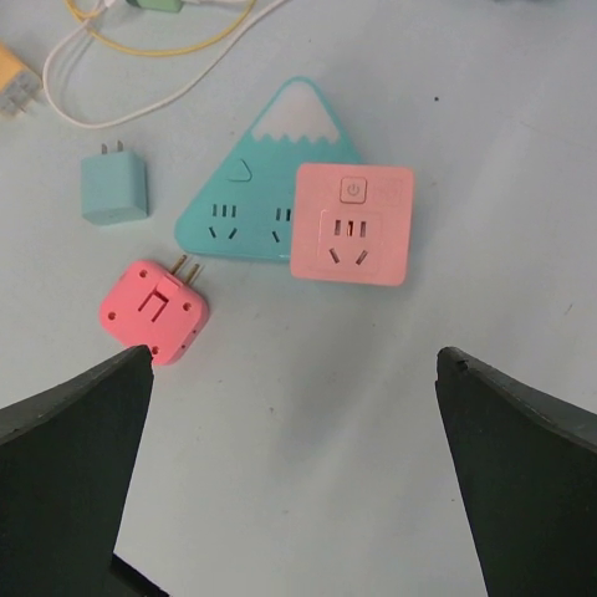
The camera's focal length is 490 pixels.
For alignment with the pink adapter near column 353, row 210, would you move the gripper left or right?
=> Right.
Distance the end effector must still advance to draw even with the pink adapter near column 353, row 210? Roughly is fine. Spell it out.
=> Eleven centimetres.
